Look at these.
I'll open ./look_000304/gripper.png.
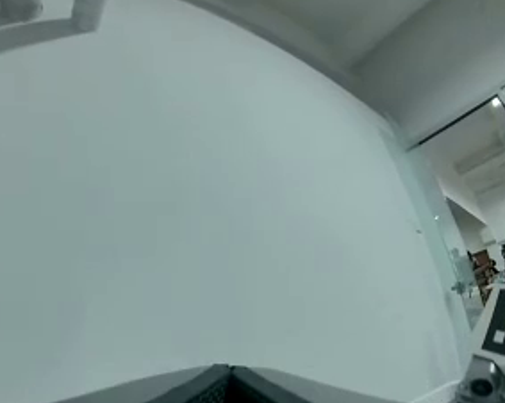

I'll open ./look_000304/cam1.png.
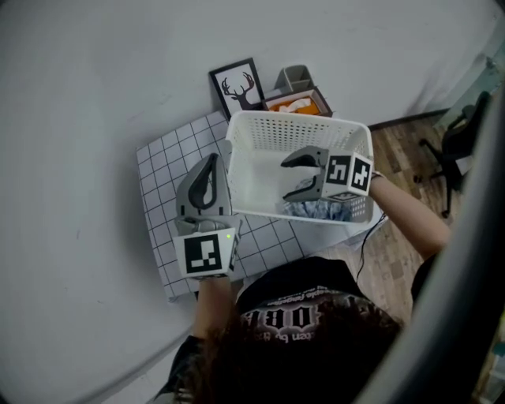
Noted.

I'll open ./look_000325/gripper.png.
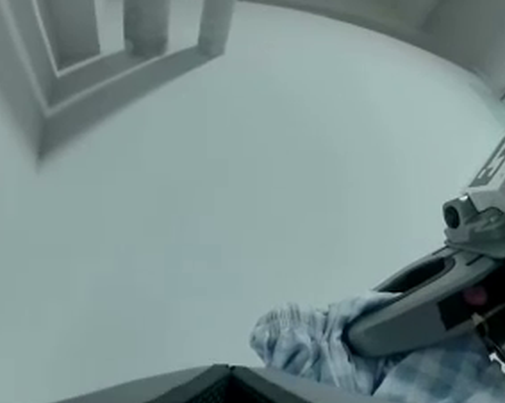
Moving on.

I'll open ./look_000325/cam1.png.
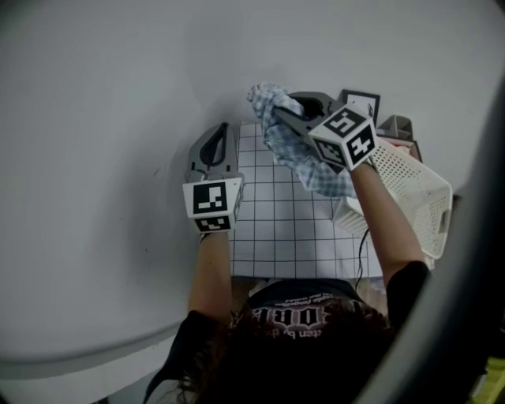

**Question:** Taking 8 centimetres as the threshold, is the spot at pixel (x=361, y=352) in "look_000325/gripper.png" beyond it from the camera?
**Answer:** Yes.

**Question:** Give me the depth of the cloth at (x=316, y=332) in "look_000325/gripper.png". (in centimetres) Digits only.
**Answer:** 16.1

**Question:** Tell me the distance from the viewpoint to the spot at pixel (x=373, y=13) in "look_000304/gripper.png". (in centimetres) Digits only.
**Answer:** 242.5

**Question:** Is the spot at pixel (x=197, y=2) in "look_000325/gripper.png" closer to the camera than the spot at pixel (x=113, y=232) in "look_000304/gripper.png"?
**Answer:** No.

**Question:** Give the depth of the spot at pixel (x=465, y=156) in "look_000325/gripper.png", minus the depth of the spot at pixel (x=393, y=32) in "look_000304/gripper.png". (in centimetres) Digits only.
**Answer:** -167.9

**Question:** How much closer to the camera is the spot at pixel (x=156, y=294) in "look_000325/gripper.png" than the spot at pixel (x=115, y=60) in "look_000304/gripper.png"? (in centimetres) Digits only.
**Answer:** 26.8

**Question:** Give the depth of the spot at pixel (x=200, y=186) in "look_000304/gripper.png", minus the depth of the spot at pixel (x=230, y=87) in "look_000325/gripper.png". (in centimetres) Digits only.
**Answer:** -11.3

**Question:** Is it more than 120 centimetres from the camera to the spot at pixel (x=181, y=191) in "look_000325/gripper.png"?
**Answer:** No.

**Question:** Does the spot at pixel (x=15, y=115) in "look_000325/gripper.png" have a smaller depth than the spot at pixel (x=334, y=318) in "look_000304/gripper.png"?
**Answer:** Yes.

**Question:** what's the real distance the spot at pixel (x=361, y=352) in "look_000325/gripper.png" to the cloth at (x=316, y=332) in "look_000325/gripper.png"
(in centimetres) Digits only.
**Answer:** 3.1

